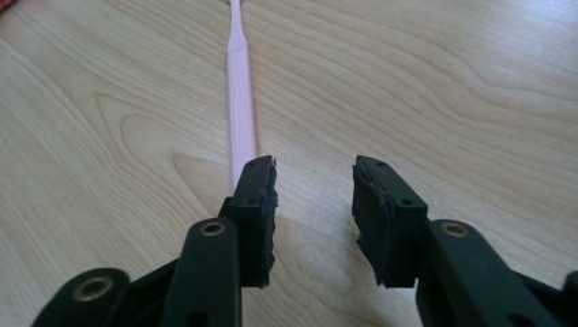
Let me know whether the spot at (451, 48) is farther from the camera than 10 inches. No.
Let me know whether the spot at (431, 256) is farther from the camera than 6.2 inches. No.
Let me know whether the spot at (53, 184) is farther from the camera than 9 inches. No.
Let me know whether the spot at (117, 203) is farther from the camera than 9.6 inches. No.
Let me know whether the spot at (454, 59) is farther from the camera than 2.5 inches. Yes.
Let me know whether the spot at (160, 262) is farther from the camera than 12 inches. No.
